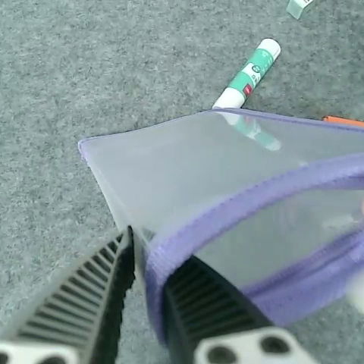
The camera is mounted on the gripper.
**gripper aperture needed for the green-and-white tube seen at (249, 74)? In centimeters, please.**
1.8 cm

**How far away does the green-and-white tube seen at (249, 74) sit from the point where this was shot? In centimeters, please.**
29.5 cm

